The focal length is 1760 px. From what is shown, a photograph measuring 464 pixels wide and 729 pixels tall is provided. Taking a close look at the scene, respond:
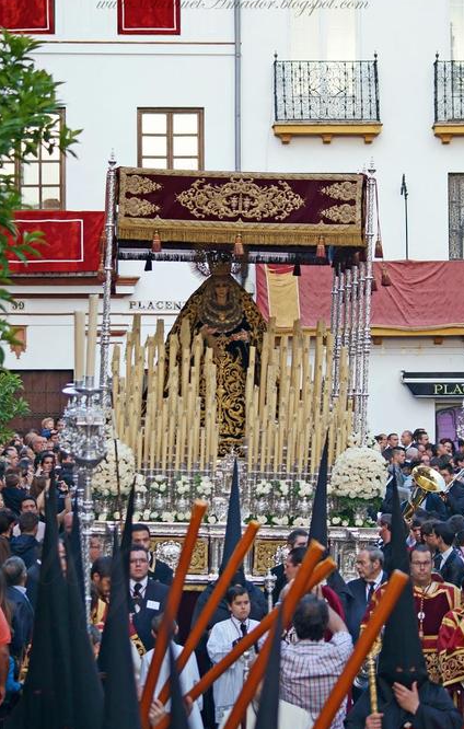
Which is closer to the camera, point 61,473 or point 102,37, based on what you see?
point 61,473

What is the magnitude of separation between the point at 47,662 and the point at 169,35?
20.5m

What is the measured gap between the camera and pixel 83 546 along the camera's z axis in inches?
389

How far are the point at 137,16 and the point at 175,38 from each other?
0.66 meters

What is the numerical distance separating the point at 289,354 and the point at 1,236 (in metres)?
16.8

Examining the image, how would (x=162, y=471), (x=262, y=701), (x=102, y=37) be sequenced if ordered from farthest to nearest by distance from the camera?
(x=102, y=37), (x=162, y=471), (x=262, y=701)

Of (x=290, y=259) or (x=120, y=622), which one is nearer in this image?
(x=120, y=622)

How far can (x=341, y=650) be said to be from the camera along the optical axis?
8263 mm

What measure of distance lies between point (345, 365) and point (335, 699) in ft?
31.4

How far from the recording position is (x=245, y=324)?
16.4 m

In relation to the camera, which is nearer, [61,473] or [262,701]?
[262,701]

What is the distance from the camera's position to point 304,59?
26.8 m

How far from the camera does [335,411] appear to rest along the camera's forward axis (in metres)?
14.9

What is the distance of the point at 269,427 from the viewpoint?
14593 millimetres

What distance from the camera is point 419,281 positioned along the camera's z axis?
2596cm

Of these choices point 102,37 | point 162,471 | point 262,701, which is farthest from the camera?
point 102,37

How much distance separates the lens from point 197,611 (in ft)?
34.4

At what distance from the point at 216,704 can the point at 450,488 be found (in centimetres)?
749

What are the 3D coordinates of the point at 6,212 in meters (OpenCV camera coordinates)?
(-0.93, -0.63, 7.27)

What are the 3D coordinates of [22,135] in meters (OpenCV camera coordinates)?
(-0.87, -0.95, 7.31)

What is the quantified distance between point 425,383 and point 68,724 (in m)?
19.9

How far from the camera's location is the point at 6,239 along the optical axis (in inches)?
289

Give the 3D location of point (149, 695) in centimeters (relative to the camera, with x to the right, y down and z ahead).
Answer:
(-31, 126, 670)
